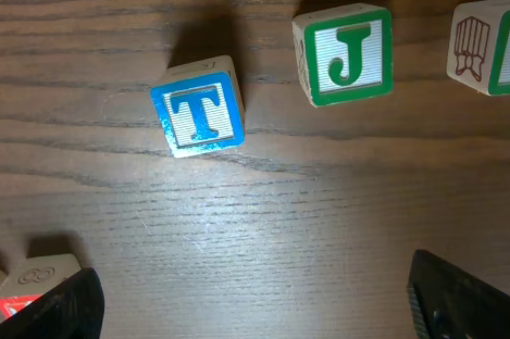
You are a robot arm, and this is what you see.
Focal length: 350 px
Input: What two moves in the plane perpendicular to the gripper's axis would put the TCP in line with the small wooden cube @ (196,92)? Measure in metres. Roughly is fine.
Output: 0.02 metres left / 0.04 metres up
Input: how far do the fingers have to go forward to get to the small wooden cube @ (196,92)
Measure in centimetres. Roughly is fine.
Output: 6 centimetres
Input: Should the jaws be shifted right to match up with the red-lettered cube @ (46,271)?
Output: Nope
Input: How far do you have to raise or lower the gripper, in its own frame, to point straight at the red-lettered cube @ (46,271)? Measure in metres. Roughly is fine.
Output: 0.07 metres down
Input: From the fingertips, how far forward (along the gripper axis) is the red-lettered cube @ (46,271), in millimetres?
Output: 78 millimetres
